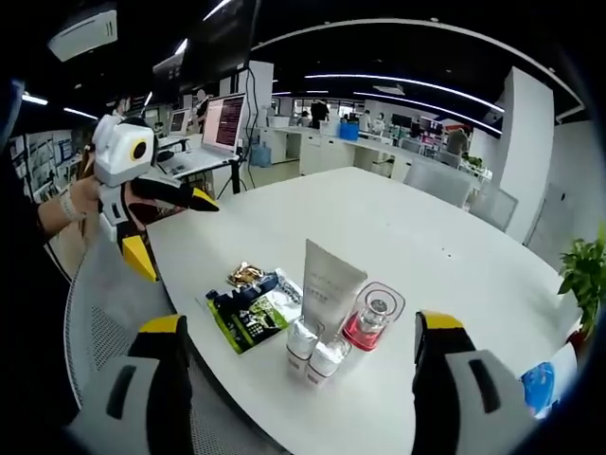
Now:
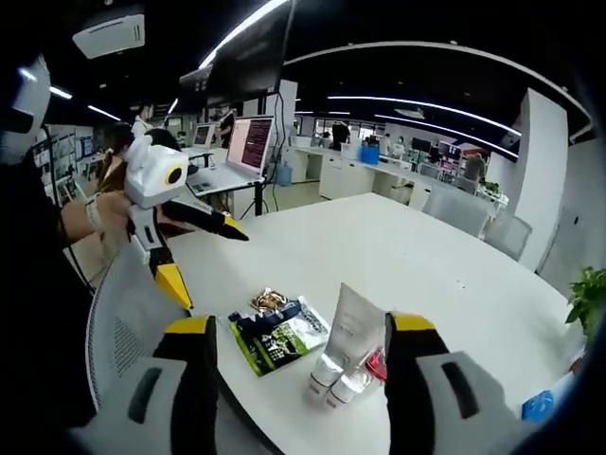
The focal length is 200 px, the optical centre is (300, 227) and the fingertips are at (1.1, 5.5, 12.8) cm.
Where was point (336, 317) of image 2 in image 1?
[306, 279]
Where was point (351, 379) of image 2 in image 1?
[329, 348]
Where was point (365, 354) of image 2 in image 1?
[342, 321]
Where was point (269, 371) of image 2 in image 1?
[249, 348]
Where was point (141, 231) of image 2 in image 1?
[108, 209]
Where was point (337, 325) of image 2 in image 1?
[308, 289]
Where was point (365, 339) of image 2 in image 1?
[340, 303]
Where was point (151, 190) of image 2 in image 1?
[117, 167]
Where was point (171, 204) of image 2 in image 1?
[140, 181]
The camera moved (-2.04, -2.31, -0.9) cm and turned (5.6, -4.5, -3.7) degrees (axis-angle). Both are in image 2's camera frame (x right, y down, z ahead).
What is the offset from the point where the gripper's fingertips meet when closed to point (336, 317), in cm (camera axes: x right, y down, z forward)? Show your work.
Match in image 1: (306, 279)
Lens distortion: too large to triangulate
Depth ≈ 18.0 cm
Right of the camera ≈ 3.5 cm
Down from the camera ≈ 8.8 cm
From the fingertips = (right, down, depth) - fingertips = (3.5, 8.8, 18.0) - (1.1, 5.5, 12.8) = (2.4, 3.3, 5.2) cm
Between the fingers? no
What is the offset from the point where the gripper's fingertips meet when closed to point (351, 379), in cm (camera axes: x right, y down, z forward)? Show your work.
Match in image 1: (329, 348)
Lens distortion: too large to triangulate
Depth ≈ 14.3 cm
Right of the camera ≈ 4.8 cm
Down from the camera ≈ 14.3 cm
From the fingertips = (right, down, depth) - fingertips = (4.8, 14.3, 14.3) - (1.1, 5.5, 12.8) = (3.7, 8.8, 1.5) cm
Between the fingers? no
